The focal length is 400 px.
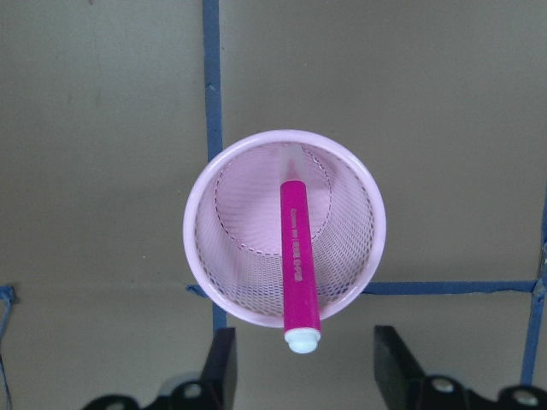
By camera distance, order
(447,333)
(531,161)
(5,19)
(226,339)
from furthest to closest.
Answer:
(447,333), (531,161), (5,19), (226,339)

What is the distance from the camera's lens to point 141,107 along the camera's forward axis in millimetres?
255

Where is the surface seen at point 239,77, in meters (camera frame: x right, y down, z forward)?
(-0.023, -0.082, 0.256)

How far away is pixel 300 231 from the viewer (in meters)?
0.21

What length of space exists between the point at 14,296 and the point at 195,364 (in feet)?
0.44

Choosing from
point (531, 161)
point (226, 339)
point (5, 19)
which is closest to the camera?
point (226, 339)

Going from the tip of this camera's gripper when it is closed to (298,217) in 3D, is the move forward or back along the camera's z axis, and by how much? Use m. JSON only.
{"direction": "forward", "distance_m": 0.055}

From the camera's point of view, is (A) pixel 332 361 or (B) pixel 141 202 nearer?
(B) pixel 141 202

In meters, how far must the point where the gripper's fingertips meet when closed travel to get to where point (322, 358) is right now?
0.15

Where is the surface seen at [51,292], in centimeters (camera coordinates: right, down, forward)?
(-15.5, 6.1, 27.4)

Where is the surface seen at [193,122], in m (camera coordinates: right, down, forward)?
(-0.053, -0.054, 0.259)

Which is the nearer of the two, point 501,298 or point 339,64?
point 339,64

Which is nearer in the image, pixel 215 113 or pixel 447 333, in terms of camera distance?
pixel 215 113

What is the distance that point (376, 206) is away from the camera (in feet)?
0.57

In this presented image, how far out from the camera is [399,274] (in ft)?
0.94

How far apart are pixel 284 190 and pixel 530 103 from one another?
183 mm

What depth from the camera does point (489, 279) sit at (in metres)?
0.29

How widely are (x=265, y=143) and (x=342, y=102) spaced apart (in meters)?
0.11

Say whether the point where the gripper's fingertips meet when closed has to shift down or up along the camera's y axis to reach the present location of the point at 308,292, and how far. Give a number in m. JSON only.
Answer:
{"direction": "up", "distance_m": 0.019}

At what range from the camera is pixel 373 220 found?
0.18 meters

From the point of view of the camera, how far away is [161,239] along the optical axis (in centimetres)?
27.2

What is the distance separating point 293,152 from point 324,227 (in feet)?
0.18

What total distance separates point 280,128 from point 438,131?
108mm

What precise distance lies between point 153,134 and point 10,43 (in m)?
0.10

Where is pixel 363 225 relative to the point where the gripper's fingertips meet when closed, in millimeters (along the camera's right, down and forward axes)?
(31, -48, 32)

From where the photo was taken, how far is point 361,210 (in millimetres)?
197

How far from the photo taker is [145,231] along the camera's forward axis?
270mm
